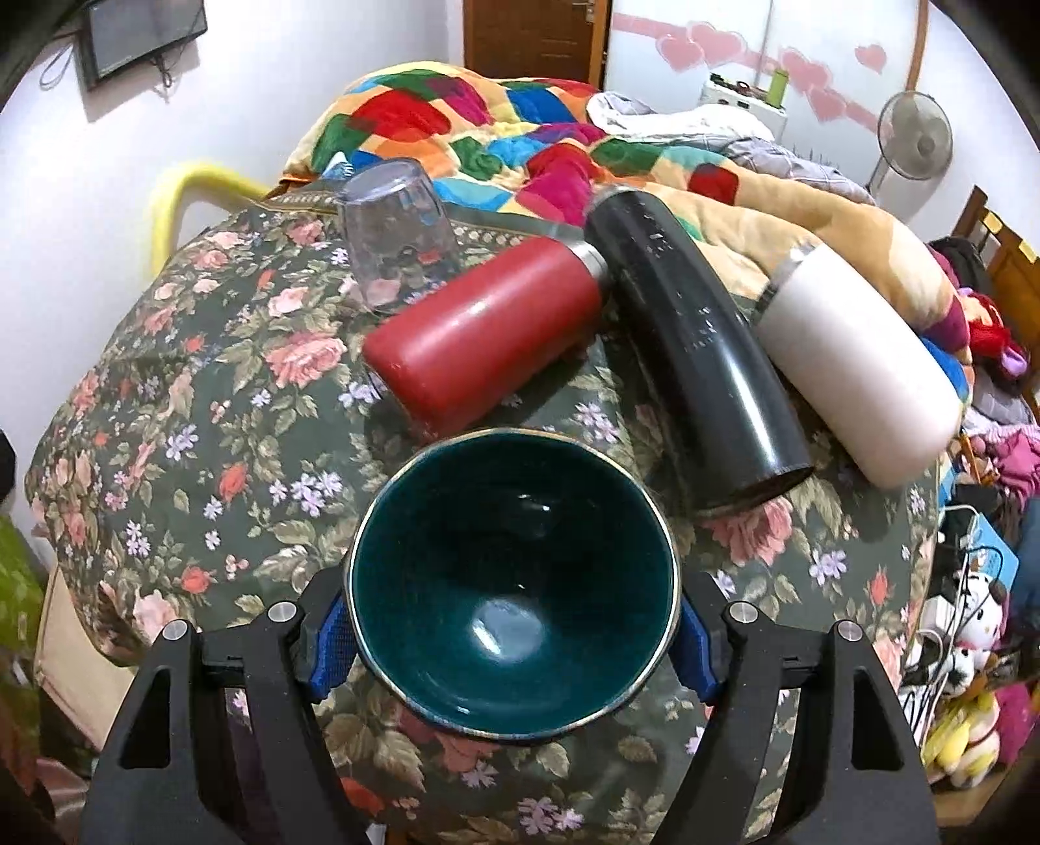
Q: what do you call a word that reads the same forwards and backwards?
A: it's called a palindrome.
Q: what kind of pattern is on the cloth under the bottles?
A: floral
Q: gripper aperture needed for the red bottle near column 485, row 335? Give it in inches. Just the number.
A: 2.3
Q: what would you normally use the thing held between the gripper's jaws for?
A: it's a bowl, normally used for holding food like soup or rice.
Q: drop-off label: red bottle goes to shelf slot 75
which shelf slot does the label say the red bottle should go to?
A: it should go to shelf slot 75.
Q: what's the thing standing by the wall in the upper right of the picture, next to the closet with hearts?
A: it's an electric fan.
